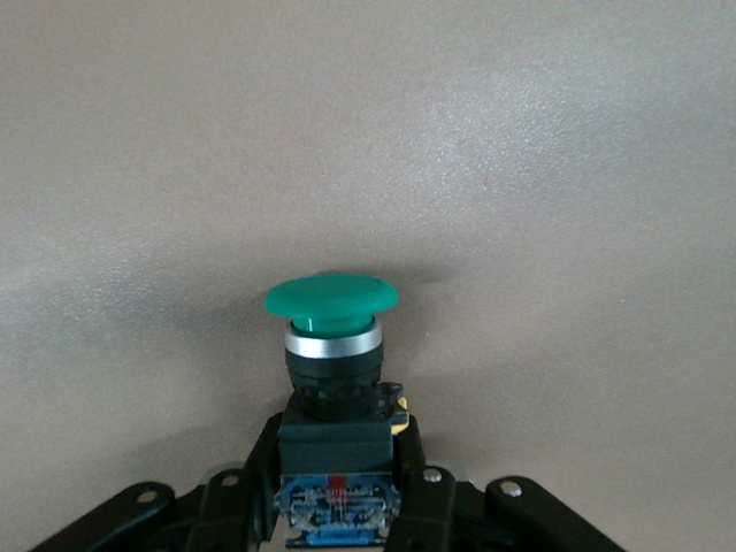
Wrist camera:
[request] What is the distance between the camera and the button near 330,346?
[reply] approximately 13 centimetres
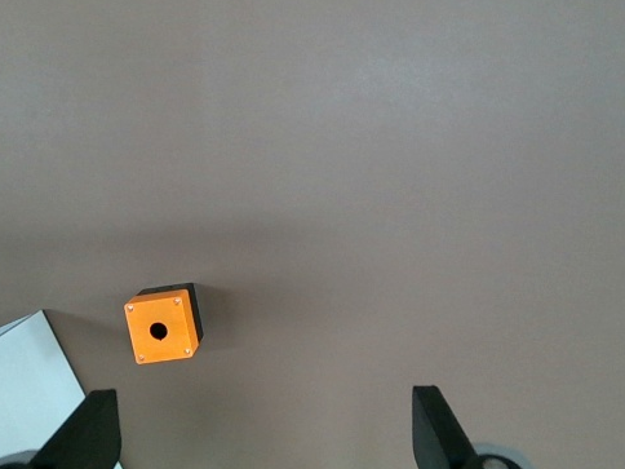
[request] What is the distance between the camera and the orange box near 163,326?
[reply] approximately 62 centimetres
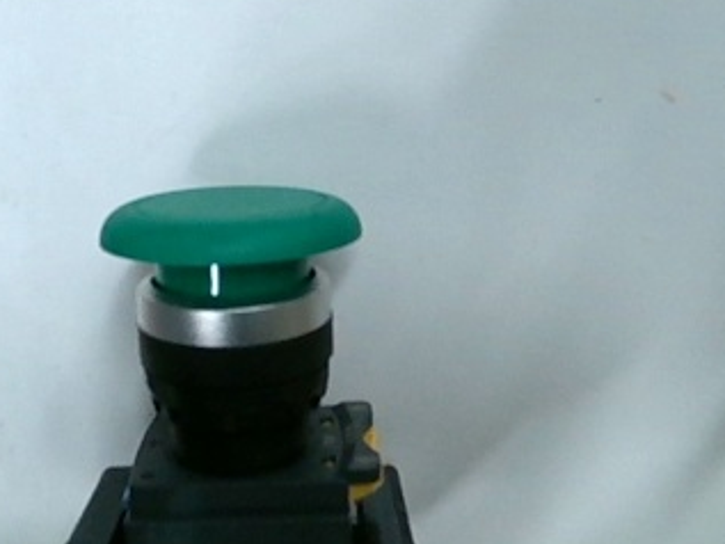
[request] What is the distance between the camera and the button near 232,323?
[reply] approximately 13 centimetres
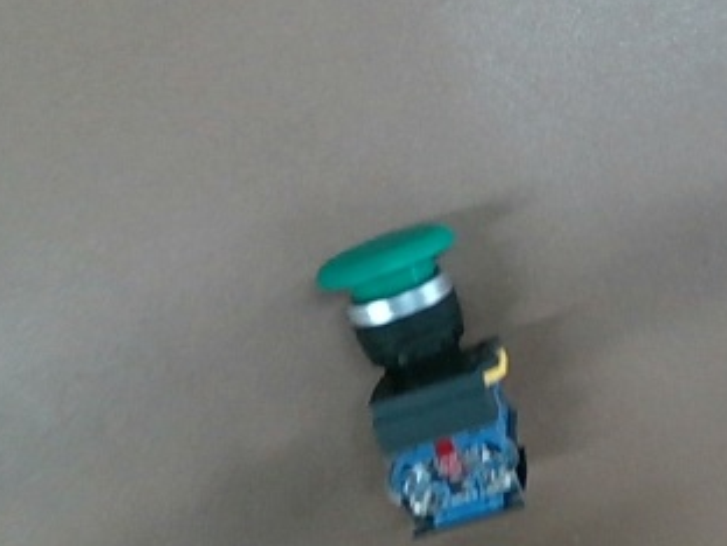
[request] What is the distance between the camera and the button near 427,383?
[reply] approximately 24 centimetres
